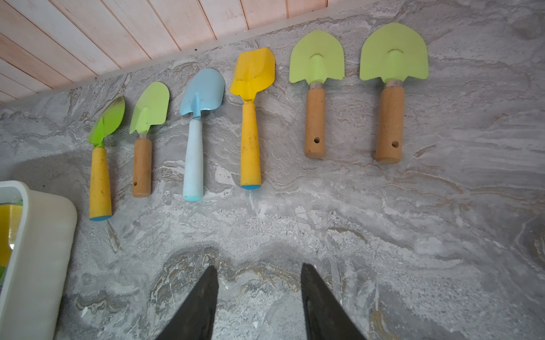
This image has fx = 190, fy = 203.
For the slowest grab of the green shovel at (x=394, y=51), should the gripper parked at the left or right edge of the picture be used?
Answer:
left
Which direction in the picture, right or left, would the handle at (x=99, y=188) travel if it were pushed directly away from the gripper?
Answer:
left
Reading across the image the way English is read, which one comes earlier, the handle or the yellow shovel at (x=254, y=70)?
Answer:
the handle
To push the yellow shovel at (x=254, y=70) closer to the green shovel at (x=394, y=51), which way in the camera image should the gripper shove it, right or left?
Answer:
right
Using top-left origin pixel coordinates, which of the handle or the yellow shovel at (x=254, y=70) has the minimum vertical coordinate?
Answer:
the yellow shovel
